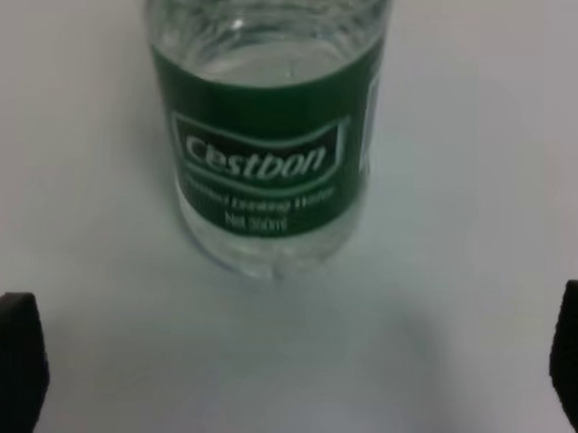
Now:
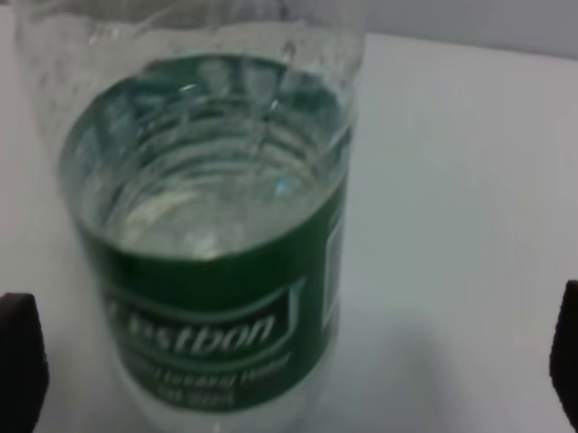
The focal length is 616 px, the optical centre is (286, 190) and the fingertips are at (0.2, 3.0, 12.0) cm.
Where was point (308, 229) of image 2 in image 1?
[356, 73]
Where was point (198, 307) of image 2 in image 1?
[265, 135]
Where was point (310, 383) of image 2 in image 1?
[345, 223]
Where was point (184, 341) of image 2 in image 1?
[251, 167]
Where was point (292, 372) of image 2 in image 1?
[334, 206]
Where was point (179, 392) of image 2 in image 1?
[242, 219]
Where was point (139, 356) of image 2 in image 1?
[210, 187]
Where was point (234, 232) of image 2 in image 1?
[294, 70]
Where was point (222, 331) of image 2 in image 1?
[282, 159]
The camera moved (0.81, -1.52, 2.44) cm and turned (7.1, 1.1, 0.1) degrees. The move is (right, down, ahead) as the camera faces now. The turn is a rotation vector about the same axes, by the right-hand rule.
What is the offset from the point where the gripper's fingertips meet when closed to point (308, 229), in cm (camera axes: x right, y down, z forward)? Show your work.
In image 1: (356, 73)
Lens distortion: small
With the camera's turn undone = (356, 73) rotated by (-7.1, -1.1, -0.1) degrees = (343, 151)
Shift in y = 151 - 229 = -78 px
Pixels from centre = 151 - 190 = -39 px
Depth = (focal length × move down - pixels from centre × move ahead) / shift = (616 × (-1.52) - (-39) × 2.44) / (-78) = (-936.32 - (-95.16)) / (-78) = -841.16 / (-78) = 10.8 cm
Right of the camera = (x - centre x) × depth / focal length = (308 - 286) × 10.8 / 616 = 0.4 cm
Down from the camera = (y - centre y) × depth / focal length = (229 - 190) × 10.8 / 616 = 0.7 cm
From the fingertips = (right, down, depth) - fingertips = (0.4, 0.7, 10.8) - (0.2, 3.0, 12.0) = (0.2, -2.3, -1.2) cm
Between the fingers? no
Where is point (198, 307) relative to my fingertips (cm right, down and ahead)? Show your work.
In image 1: (265, 135)
Lens distortion: small
With the camera's turn undone = (265, 135) rotated by (-7.1, -1.1, -0.1) degrees = (253, 212)
Shift in y = 212 - 307 = -95 px
Pixels from centre = 212 - 190 = 22 px
Depth = (focal length × move down - pixels from centre × move ahead) / shift = (616 × (-1.52) - 22 × 2.44) / (-95) = (-936.32 - 53.68) / (-95) = -990 / (-95) = 10.4 cm
Right of the camera = (x - centre x) × depth / focal length = (198 - 286) × 10.4 / 616 = -1.5 cm
Down from the camera = (y - centre y) × depth / focal length = (307 - 190) × 10.4 / 616 = 2.0 cm
From the fingertips = (right, down, depth) - fingertips = (-1.5, 2.0, 10.4) - (0.2, 3.0, 12.0) = (-1.7, -1.0, -1.6) cm
Between the fingers? maybe
